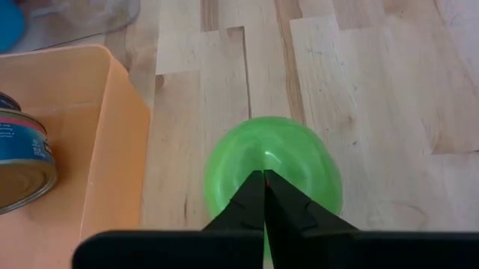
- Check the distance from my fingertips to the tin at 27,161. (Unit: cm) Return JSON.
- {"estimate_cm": 16.1}
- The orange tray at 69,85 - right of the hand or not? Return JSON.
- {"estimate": false}
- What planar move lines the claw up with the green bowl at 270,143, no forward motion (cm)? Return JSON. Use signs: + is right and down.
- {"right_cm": 0.5, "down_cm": -1.0}
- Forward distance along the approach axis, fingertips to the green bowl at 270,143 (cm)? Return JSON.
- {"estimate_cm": 1.9}
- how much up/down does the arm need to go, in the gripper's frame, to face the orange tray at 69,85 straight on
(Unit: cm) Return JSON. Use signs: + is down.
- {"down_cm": -2.7}
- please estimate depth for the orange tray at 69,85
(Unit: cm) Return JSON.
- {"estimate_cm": 19.9}
